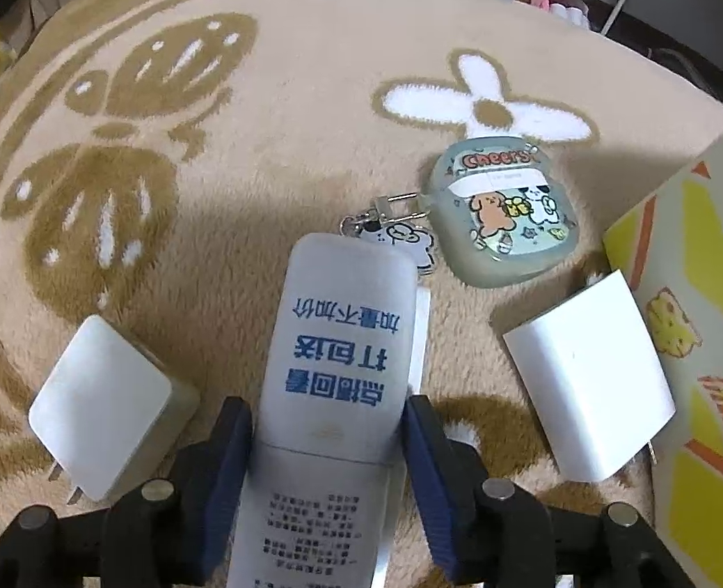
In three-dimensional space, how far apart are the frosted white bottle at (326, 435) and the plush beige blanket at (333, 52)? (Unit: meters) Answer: Close to 0.190 metres.
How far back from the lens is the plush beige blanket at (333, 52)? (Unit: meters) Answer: About 0.201 metres from the camera.
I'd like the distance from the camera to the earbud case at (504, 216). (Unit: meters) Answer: 0.144 metres or so.
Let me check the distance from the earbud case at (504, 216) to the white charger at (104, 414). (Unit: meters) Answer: It's about 0.149 metres.
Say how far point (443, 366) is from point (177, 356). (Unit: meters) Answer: Approximately 0.094 metres.
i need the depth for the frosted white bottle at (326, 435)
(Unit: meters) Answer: Looks like 0.103 metres.
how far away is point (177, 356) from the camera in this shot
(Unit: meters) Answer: About 0.141 metres from the camera.
